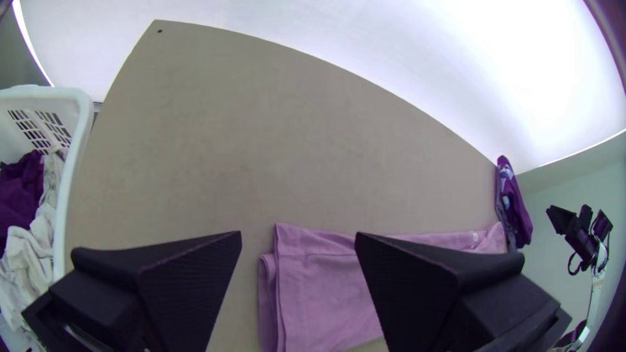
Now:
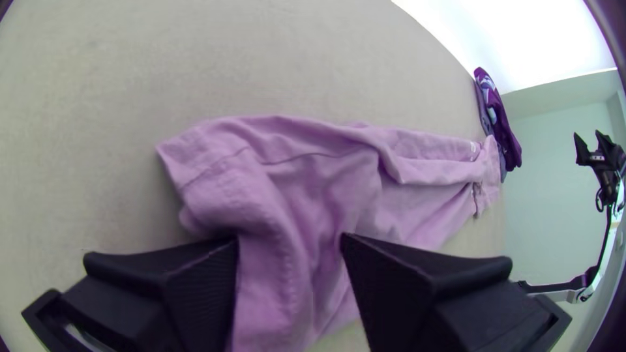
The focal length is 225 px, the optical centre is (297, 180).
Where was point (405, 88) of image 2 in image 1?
[424, 201]
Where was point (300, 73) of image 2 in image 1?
[359, 204]
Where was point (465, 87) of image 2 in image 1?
[487, 178]
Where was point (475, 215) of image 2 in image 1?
hidden
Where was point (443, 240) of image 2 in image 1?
hidden
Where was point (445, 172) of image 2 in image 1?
hidden
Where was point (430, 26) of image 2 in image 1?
[461, 128]
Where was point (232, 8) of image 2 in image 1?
[326, 156]
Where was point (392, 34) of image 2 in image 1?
[423, 156]
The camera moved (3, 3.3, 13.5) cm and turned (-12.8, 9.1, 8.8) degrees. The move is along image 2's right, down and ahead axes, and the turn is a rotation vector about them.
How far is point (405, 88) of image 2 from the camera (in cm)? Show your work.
In image 1: (424, 201)
Lens distortion: too large to triangulate
Estimated depth ≈ 21.5 cm
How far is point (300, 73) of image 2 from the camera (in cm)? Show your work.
In image 1: (359, 204)
Lens distortion: too large to triangulate
Estimated depth ≈ 14.3 cm
